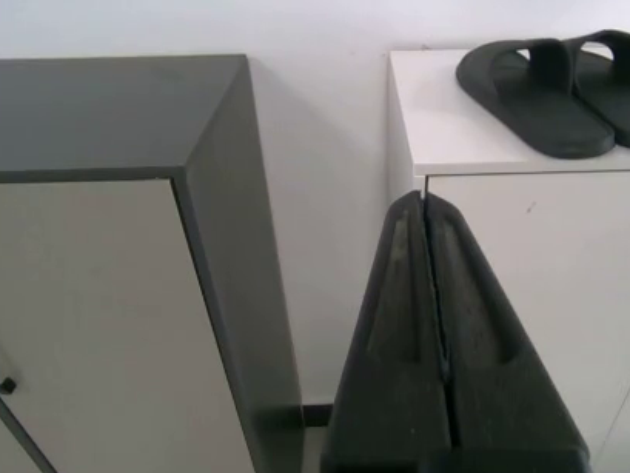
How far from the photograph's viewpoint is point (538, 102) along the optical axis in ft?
1.322

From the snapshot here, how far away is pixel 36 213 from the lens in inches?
15.66

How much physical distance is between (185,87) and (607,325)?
1.550 ft

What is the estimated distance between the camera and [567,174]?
35.6 cm

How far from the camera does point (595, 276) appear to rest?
419mm

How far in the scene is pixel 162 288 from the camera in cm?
43.8

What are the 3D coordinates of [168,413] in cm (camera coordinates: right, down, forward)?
(-15.8, 19.1, 56.2)

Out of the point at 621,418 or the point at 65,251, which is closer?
the point at 65,251

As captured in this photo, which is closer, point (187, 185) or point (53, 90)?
point (187, 185)

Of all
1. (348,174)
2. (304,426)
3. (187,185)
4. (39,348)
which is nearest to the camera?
(187,185)

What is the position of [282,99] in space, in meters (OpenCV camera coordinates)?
(-0.041, -0.169, 0.623)

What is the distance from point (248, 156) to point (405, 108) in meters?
0.214

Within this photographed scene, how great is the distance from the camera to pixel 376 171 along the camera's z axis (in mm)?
683

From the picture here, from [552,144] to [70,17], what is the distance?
0.520 meters

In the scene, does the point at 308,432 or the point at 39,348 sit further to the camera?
the point at 308,432

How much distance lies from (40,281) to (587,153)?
449 millimetres

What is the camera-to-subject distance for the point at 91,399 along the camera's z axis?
0.550 metres

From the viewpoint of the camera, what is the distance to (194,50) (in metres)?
0.586

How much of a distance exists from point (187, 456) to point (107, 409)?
0.122 m

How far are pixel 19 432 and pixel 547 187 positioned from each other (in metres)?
0.609

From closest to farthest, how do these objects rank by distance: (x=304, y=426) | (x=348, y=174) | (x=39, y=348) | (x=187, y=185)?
(x=187, y=185) → (x=39, y=348) → (x=348, y=174) → (x=304, y=426)

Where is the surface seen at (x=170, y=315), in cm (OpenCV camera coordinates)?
(-12.8, 6.9, 45.9)

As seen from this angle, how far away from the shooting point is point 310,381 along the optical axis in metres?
0.976
